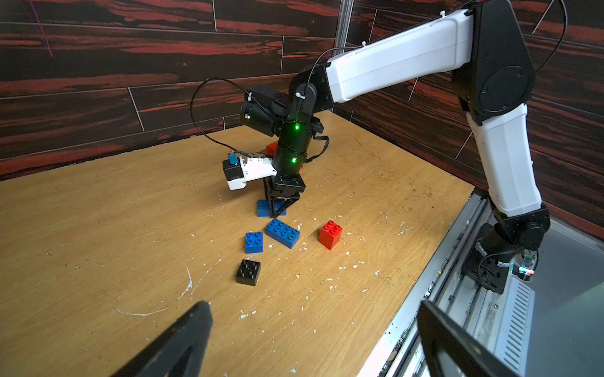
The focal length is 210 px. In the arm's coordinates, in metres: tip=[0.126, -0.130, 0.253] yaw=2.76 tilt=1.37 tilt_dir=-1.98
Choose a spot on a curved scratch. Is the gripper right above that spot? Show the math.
Curved scratch: pixel (190, 283)
Spot straight below the gripper: below the image
Error right in the image ≈ -0.160 m
Error up in the image ≈ 0.136 m
Image right, in the arm's axes = (cos(yaw), sin(yaw)) = (cos(2.76), sin(2.76)) = (-0.928, 0.372)
Image up, in the arm's axes = (-sin(yaw), cos(yaw)) = (-0.372, -0.928)
Move = error right * image right + error up * image up = -0.160 * (-0.928, 0.372) + 0.136 * (-0.372, -0.928) = (0.098, -0.186) m
Target = tip + move = (0.126, -0.130) + (0.098, -0.186) = (0.224, -0.316) m
Length of the move = sqrt(0.098^2 + (-0.186)^2) = 0.210 m
Lined up (within 0.02 m)? 0.210 >= 0.02, so no
